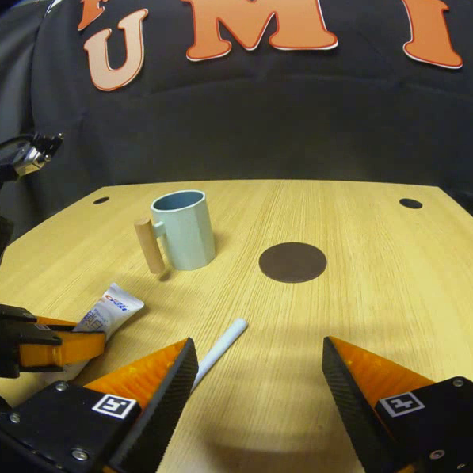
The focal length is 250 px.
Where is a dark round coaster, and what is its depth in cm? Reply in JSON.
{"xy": [291, 261], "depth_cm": 33.8}
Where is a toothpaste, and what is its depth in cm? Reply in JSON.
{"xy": [118, 305], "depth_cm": 24.7}
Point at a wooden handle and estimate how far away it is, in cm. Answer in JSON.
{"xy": [143, 226], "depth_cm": 27.6}
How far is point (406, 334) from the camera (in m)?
0.21
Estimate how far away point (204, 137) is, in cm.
63.0
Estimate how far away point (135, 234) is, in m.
0.45
